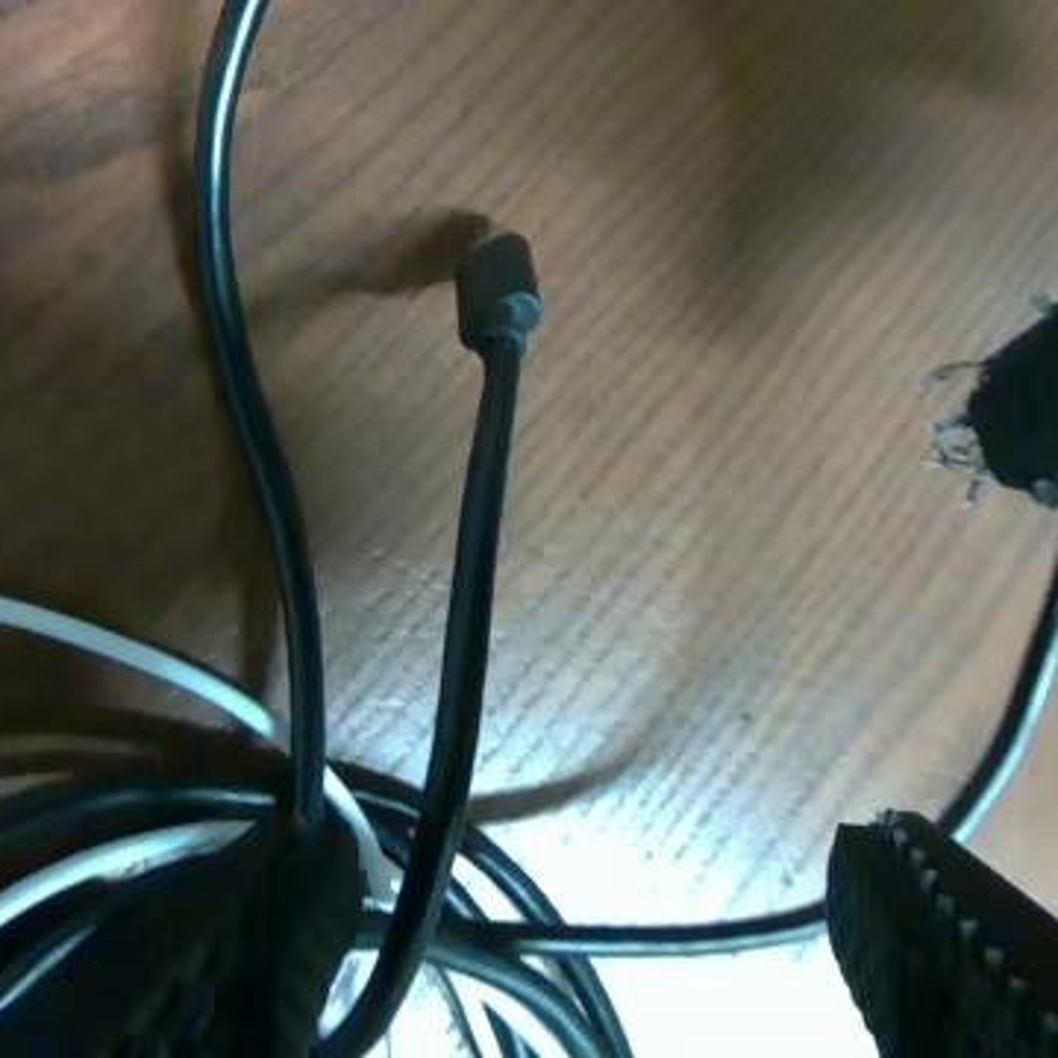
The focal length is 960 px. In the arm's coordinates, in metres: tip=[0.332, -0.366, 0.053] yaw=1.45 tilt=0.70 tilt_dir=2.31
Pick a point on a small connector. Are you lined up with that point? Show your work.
Small connector: pixel (495, 277)
Going straight down, the gripper lands at: (406, 765)
Error right in the image ≈ 0.005 m
Error up in the image ≈ 0.071 m
Image right, in the arm's axes = (cos(yaw), sin(yaw)) = (cos(1.45), sin(1.45)) = (0.121, 0.993)
Image up, in the arm's axes = (-sin(yaw), cos(yaw)) = (-0.993, 0.121)
Move = error right × image right + error up × image up = 0.005 × (0.121, 0.993) + 0.071 × (-0.993, 0.121) = (-0.070, 0.014) m
New position = tip + move = (0.332, -0.366) + (-0.070, 0.014) = (0.262, -0.352) m
Length of the move = √((-0.070)² + 0.014²) = 0.071 m
Lined up (within 0.02 m)? 0.071 ≥ 0.02, so no
